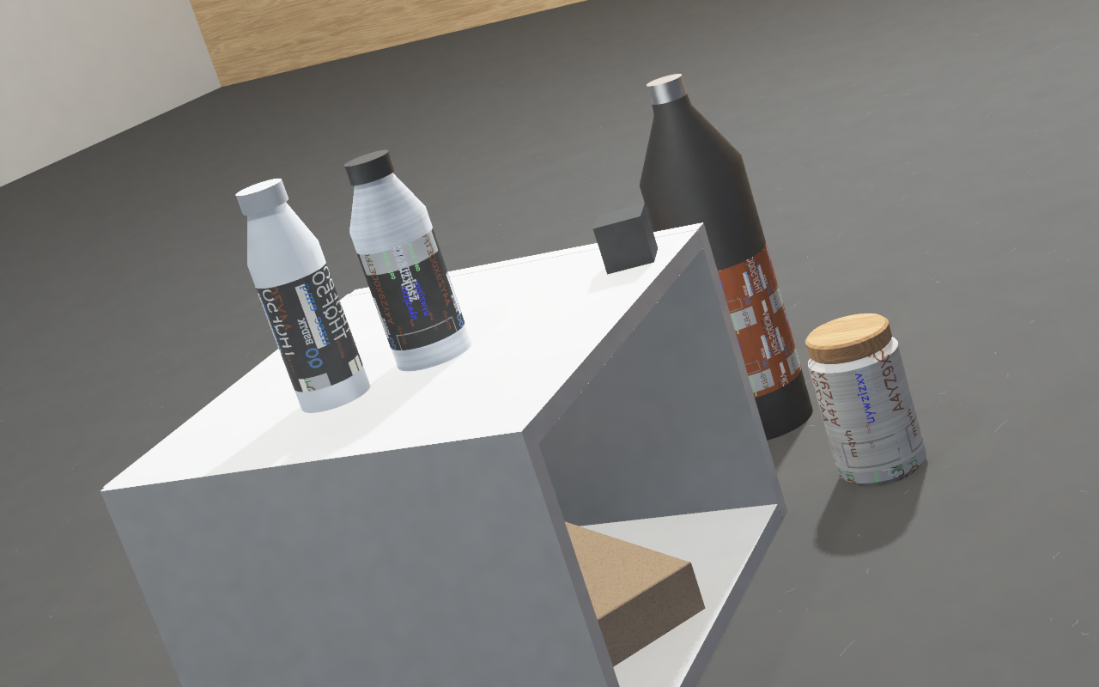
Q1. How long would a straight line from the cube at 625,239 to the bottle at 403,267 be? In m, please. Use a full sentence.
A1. Measured in 3D, the distance from the cube at 625,239 to the bottle at 403,267 is 0.17 metres.

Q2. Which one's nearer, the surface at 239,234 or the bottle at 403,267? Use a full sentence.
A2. The nearer to the camera, of the surface at 239,234 and the bottle at 403,267, is the bottle at 403,267.

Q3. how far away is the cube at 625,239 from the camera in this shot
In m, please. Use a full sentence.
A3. From the lens, the cube at 625,239 is about 1.19 metres away.

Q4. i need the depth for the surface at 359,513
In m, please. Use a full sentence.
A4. Looking through the camera, the surface at 359,513 is about 1.02 metres away.

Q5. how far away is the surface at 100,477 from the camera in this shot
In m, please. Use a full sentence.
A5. The distance between the lens and the surface at 100,477 is 1.95 metres.

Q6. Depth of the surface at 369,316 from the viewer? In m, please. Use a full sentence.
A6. The camera is separated from the surface at 369,316 by 1.29 metres.

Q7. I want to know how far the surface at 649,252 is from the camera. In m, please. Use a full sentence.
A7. Seen from the camera, the surface at 649,252 lies at a depth of 1.19 metres.

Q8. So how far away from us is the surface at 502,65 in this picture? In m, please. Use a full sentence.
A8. The camera sees the surface at 502,65 at a depth of 4.09 metres.

